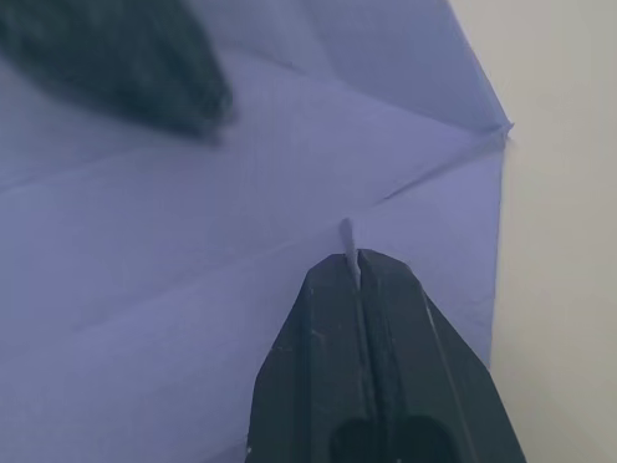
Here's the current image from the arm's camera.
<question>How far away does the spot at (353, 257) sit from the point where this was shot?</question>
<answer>~3.6 in</answer>
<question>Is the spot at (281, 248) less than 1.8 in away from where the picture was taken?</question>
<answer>No</answer>
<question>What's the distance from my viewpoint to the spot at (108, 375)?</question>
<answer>~3.4 in</answer>
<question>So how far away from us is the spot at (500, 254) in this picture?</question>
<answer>~4.2 in</answer>
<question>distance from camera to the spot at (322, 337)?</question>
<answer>~2.6 in</answer>
